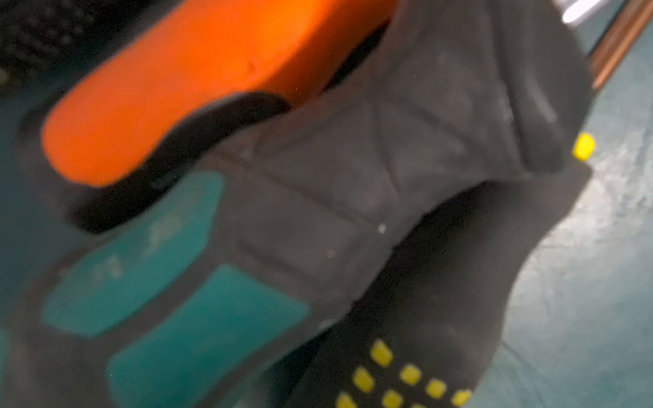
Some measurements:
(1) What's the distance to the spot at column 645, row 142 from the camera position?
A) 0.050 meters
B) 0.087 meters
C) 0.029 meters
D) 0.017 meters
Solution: B) 0.087 meters
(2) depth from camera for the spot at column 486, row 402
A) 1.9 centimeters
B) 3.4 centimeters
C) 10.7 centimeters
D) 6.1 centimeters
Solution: C) 10.7 centimeters
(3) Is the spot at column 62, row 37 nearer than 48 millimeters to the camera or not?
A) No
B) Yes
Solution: A) No
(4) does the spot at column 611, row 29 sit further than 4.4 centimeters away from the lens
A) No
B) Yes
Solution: B) Yes
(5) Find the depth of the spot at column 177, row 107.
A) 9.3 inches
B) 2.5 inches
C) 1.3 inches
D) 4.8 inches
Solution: B) 2.5 inches
